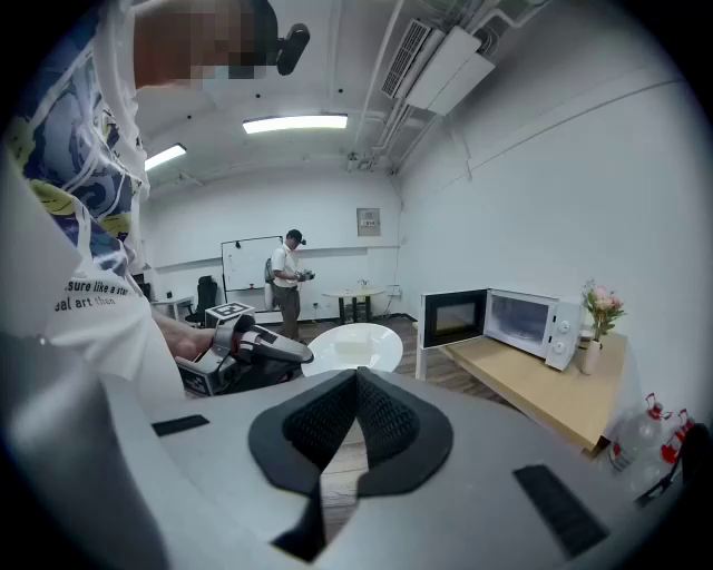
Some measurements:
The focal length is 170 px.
- distance camera the surface at (329, 232)
A) 4.90 m
B) 1.64 m
C) 2.83 m
- C)
- Along the viewing direction, how far away is the surface at (291, 297)?
A) 2.01 m
B) 0.73 m
C) 1.02 m
D) 1.43 m
- A)
- For the surface at (236, 281) and the surface at (443, 286), whose distance to the camera is larger?
A) the surface at (236, 281)
B) the surface at (443, 286)
- A)
- which is nearer, the surface at (302, 302) or the surface at (256, 337)
A) the surface at (256, 337)
B) the surface at (302, 302)
- A)
- I'd like the distance from the camera to the surface at (394, 326).
A) 0.73 m
B) 2.76 m
C) 1.14 m
D) 1.77 m
- B)
- Tell me the distance between the surface at (329, 232) and the surface at (236, 281).
A) 2.52 m
B) 1.79 m
- B)
